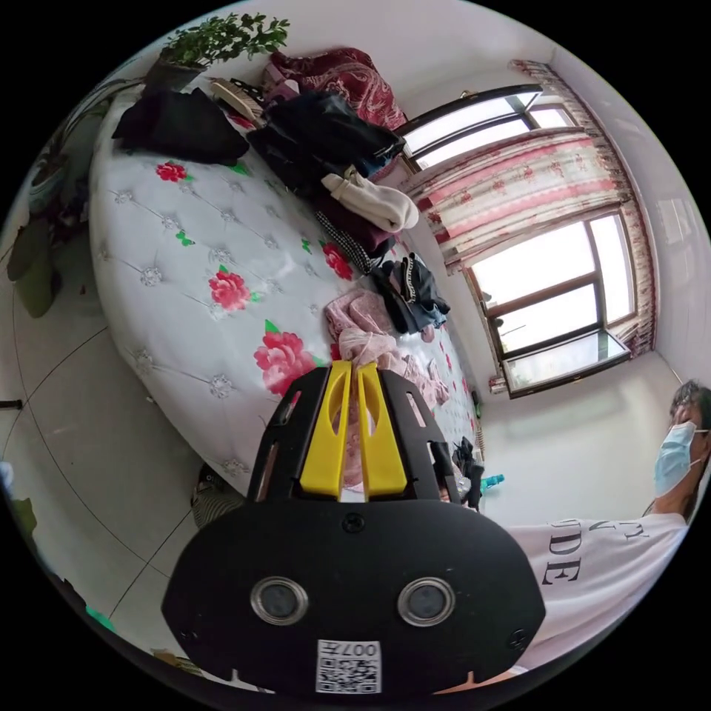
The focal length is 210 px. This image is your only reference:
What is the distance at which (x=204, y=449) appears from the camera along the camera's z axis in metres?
0.245

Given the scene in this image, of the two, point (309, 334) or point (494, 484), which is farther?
point (494, 484)

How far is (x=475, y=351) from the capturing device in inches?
81.90

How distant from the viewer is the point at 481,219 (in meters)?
1.396

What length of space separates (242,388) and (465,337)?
7.255 feet

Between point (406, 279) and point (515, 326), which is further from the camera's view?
point (515, 326)

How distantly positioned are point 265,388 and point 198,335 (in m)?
0.147

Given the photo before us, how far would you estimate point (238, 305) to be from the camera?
344 mm

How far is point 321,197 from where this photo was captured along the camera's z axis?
1.893 feet

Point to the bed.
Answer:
(170, 244)

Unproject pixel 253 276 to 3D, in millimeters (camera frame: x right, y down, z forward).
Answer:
(-221, -180, 388)

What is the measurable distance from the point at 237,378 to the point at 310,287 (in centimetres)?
31.8

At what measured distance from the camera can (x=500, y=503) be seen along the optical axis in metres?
1.355

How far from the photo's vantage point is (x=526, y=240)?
51.06 inches

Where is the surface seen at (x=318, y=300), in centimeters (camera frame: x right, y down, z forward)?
(-10.5, -16.5, 53.8)

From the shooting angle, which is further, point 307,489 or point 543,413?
point 543,413

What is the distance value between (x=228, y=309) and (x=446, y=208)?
6.524 ft

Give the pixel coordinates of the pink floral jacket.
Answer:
(370, 348)

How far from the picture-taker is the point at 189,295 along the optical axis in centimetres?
26.6
